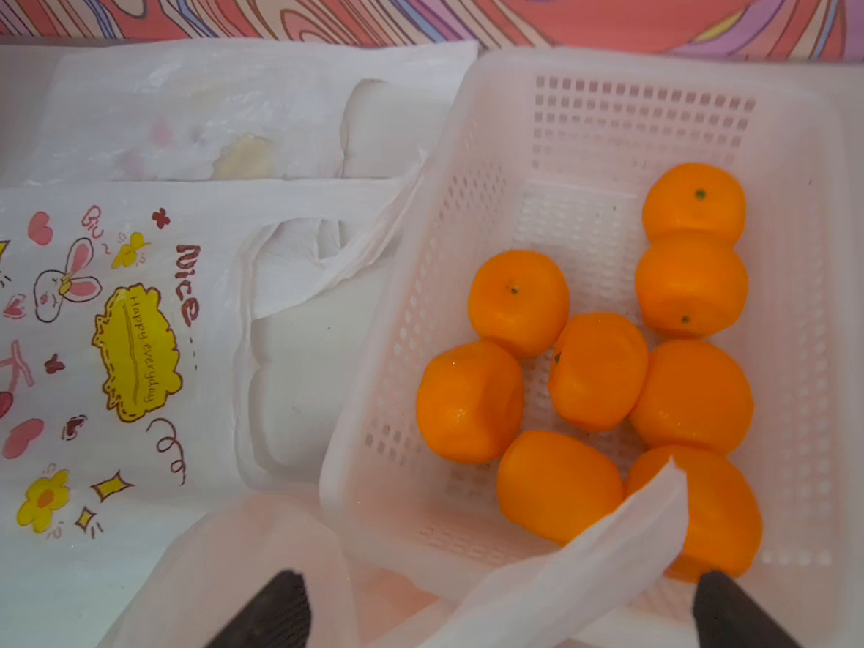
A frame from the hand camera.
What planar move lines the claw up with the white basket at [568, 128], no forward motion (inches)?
right 2.2 inches, up 1.4 inches
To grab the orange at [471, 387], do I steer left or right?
left
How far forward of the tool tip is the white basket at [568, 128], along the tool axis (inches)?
14.9 inches
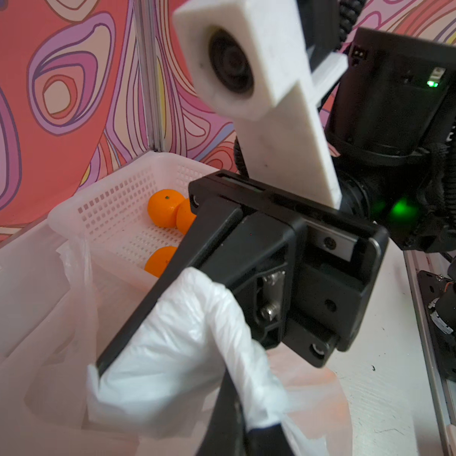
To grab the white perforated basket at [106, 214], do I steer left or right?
left
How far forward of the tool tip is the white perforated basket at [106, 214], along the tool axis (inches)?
13.3 inches
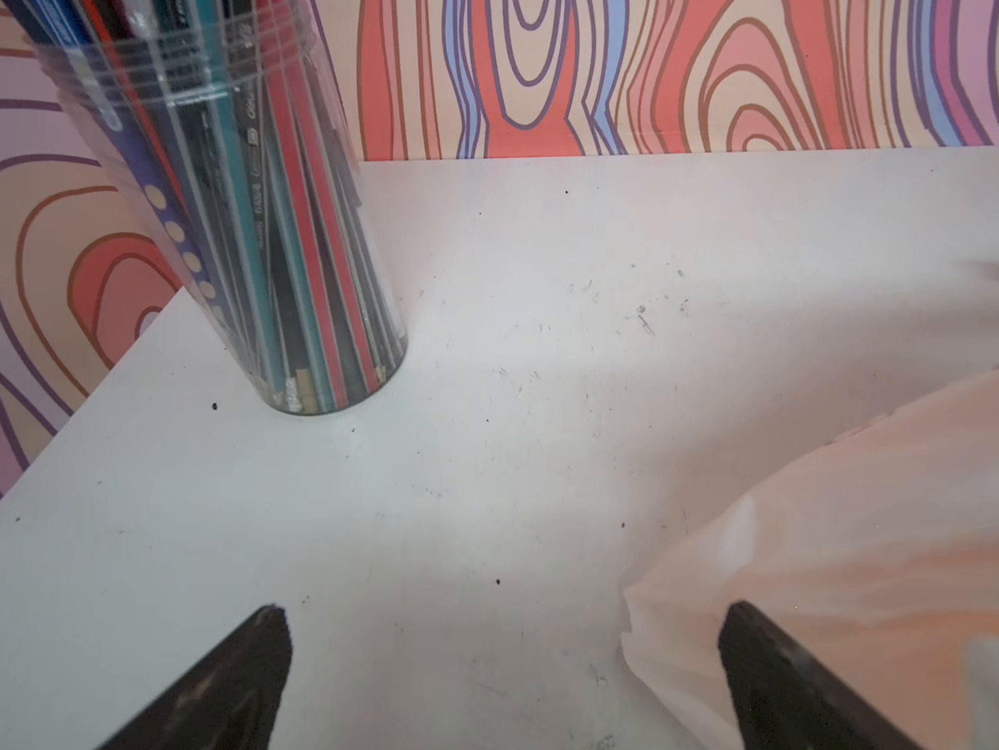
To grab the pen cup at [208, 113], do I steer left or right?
left
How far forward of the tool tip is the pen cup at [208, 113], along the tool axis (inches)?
3.3 inches
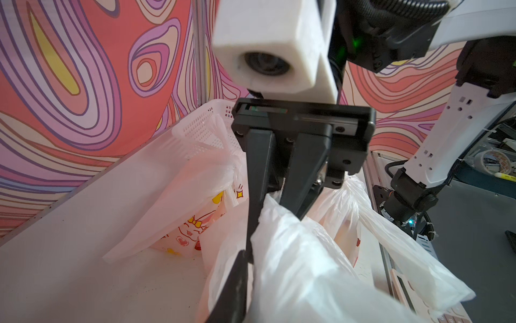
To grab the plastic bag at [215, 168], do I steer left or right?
left
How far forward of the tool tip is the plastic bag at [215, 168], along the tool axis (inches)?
7.8 inches
